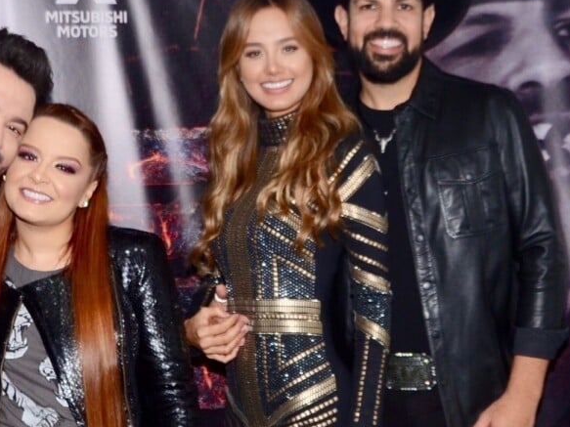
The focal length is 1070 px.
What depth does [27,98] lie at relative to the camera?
8.82 ft

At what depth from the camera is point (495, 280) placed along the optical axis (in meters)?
3.16

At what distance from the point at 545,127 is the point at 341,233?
4.20ft

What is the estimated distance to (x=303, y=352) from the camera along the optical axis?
282 centimetres

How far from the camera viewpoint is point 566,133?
3.83 m

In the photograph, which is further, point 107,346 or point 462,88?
point 462,88

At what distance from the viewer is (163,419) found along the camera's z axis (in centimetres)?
271

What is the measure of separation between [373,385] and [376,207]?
467mm

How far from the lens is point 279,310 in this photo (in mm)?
2843

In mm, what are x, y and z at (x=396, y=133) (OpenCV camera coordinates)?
(323, -234, 3189)

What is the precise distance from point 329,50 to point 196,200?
1.00 meters

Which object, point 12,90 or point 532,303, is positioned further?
point 532,303

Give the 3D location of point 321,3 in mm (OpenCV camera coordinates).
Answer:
(114, -674, 3489)

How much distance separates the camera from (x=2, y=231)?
9.12 ft

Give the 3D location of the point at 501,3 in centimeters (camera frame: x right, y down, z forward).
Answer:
(74, -72, 379)

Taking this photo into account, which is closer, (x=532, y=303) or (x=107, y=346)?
(x=107, y=346)

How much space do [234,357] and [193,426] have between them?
26cm

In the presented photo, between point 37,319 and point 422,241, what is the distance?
1.13 m

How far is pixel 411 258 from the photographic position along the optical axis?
3112 mm

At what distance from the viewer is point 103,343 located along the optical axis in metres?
2.63

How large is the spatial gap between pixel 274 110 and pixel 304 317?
1.90 ft
